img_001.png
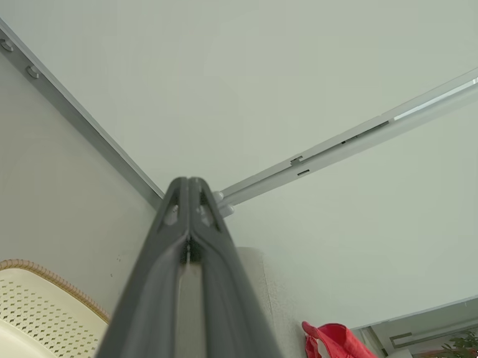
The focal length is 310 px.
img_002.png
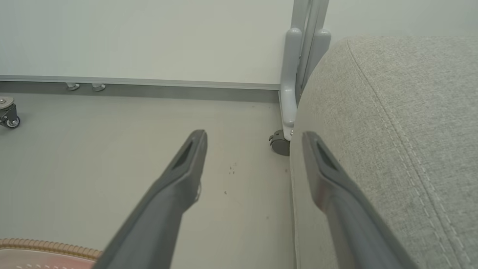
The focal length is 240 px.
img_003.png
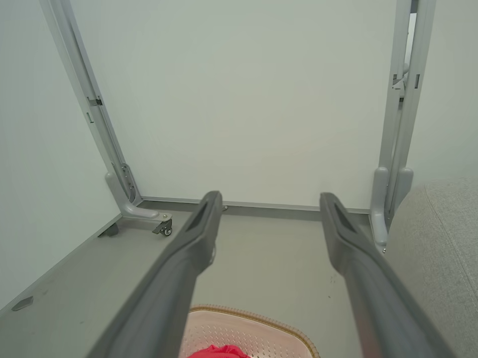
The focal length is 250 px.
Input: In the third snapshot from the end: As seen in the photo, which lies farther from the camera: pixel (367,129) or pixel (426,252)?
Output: pixel (426,252)
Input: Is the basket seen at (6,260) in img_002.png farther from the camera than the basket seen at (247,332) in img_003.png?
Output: nope
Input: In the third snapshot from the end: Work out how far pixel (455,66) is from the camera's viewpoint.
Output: 0.79 m
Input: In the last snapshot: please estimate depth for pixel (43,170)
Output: 0.74 m
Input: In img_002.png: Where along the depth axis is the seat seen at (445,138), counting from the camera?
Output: 0.16 m
